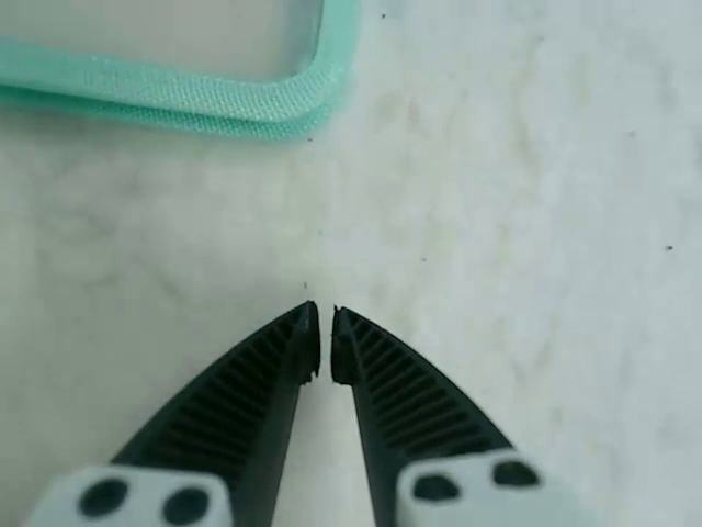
Give me the depth of the surface at x=553, y=220.
Approx. 19.2 centimeters.

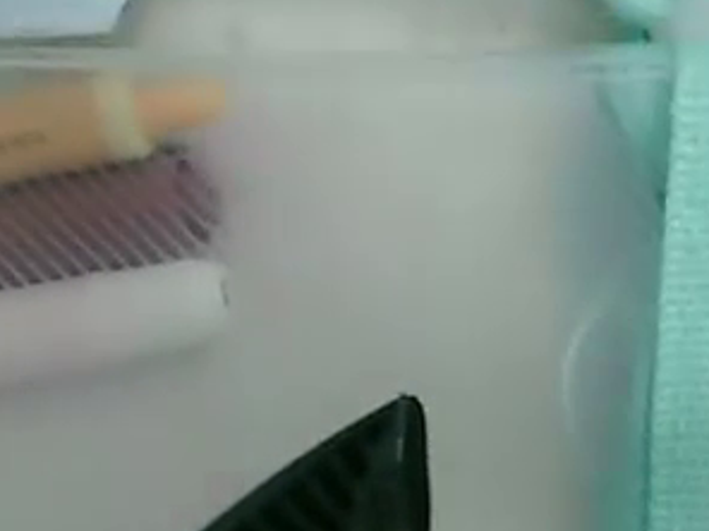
Give me the depth of the surface at x=211, y=269.
Approx. 15.1 centimeters.

